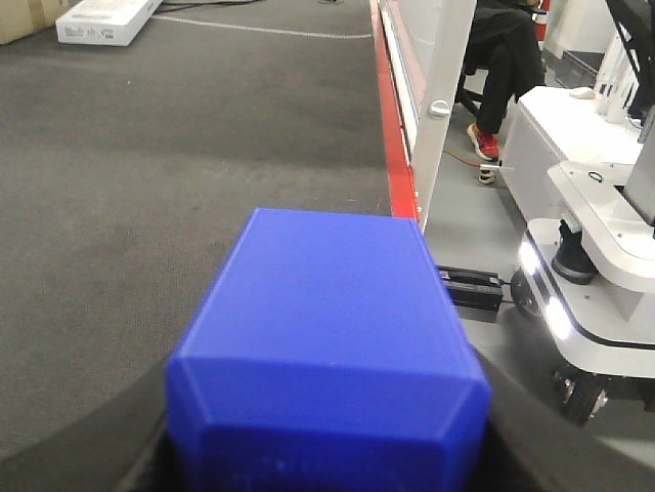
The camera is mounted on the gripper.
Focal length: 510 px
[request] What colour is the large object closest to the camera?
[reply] Bright blue.
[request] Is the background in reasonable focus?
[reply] Yes, the floor and the equipment behind are fairly clear.
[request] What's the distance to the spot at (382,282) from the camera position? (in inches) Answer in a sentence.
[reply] In this image, the depth of the spot at (382,282) is roughly 3.9 inches.
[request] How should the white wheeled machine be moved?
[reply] Roll it slowly, minding nearby cables.
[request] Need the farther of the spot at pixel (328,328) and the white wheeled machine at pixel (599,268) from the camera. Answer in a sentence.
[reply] Of the spot at pixel (328,328) and the white wheeled machine at pixel (599,268), the camera is farther from the white wheeled machine.
